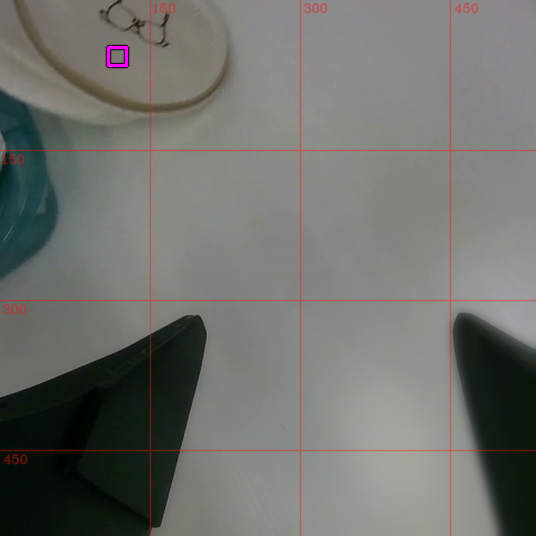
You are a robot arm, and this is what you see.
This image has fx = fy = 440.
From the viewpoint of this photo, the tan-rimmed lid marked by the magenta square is 13.9 inches away.
